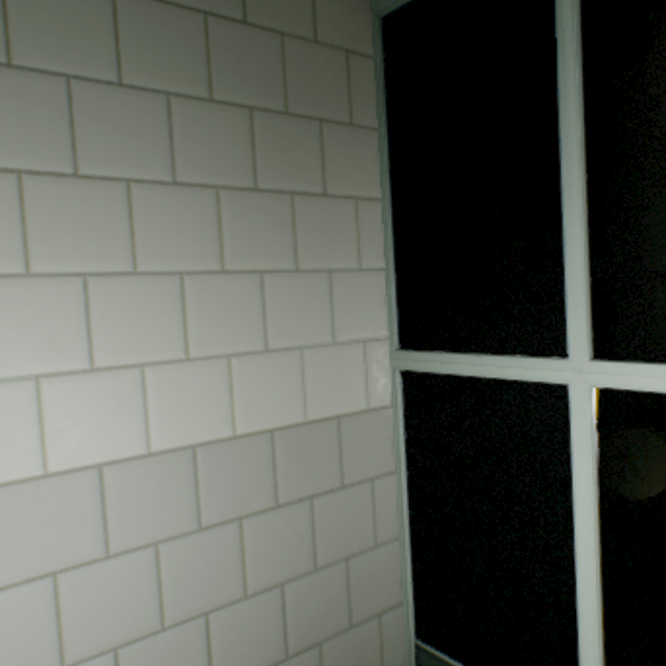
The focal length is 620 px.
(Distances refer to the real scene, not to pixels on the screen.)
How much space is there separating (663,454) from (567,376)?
31 cm

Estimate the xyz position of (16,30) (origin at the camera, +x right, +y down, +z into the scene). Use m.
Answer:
(-0.75, -0.73, 1.63)

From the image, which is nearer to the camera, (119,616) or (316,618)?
(119,616)

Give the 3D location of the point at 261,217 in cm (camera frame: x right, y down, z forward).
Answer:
(-21, -36, 199)

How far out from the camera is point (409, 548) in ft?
7.57

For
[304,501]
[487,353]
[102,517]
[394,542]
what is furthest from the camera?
[394,542]

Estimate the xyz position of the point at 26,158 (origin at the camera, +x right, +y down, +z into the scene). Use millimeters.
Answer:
(-731, -424, 1643)

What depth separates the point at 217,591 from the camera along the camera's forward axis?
1926 millimetres

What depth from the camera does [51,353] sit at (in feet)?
5.51

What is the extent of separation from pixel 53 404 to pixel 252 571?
78cm

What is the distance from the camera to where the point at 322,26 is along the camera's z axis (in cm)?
210

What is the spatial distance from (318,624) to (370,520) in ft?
1.22

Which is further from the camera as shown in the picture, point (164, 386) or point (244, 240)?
point (244, 240)

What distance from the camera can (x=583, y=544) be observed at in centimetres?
164

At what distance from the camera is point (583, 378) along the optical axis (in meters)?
1.59

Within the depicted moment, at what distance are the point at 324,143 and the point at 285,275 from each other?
1.56 ft

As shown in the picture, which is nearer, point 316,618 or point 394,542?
point 316,618

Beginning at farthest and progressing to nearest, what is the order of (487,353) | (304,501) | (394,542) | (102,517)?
(394,542), (304,501), (487,353), (102,517)

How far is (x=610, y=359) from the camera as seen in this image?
5.09ft

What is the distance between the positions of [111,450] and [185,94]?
3.32 feet

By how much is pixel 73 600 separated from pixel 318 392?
0.88m

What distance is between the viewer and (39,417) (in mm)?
1667

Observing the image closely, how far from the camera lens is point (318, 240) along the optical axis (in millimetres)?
2104
